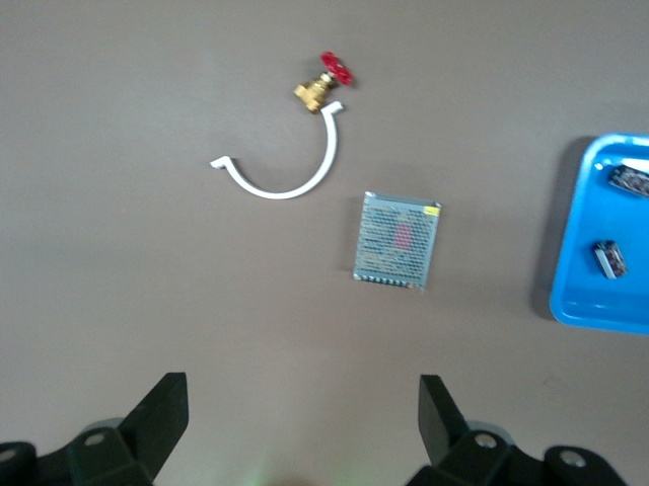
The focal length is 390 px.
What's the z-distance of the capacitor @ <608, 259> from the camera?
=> From the viewpoint of this photo, the capacitor @ <608, 259> is 53.1 cm away.
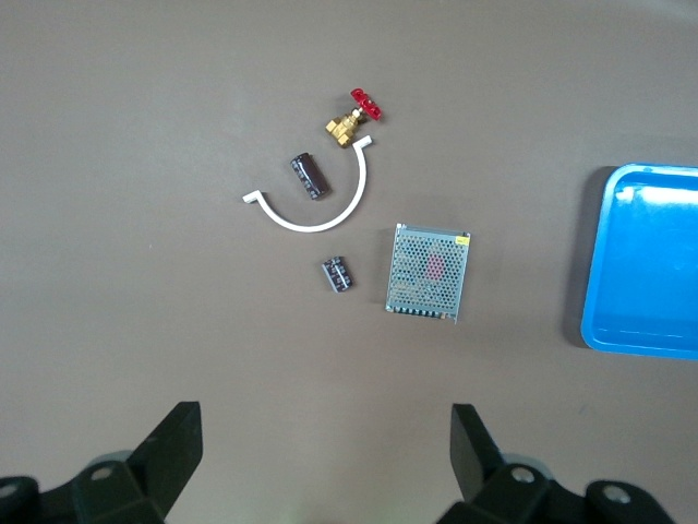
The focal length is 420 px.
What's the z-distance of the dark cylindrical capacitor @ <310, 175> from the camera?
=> From the viewpoint of this photo, the dark cylindrical capacitor @ <310, 175> is 58.4 cm away.
